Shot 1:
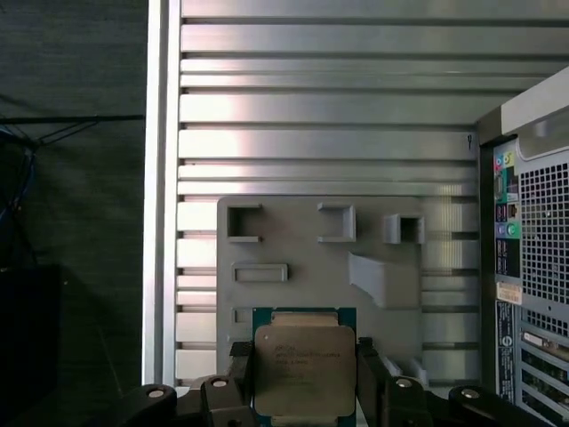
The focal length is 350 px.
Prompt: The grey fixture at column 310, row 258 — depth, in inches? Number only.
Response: 14.8

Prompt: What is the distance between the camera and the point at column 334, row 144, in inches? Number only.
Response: 15.3

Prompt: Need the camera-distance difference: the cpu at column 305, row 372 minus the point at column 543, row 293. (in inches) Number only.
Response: -5.9

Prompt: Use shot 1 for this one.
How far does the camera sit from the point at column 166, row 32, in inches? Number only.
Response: 15.7

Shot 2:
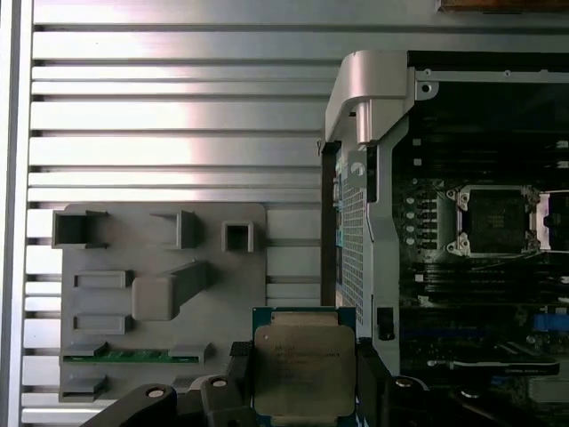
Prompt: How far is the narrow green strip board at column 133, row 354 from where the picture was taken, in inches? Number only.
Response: 14.2

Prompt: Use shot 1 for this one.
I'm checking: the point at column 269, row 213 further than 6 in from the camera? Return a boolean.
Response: True

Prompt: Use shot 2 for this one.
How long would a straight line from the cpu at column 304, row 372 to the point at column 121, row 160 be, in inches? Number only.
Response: 13.0

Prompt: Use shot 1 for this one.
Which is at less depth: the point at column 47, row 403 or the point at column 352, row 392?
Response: point at column 352, row 392

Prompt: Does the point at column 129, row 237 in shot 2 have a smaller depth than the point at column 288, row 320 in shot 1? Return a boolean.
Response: False

